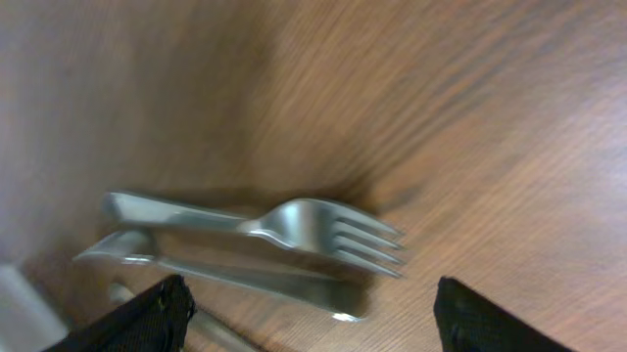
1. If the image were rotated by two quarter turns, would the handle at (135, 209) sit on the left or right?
right
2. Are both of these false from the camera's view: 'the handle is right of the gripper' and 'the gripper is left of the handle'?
yes
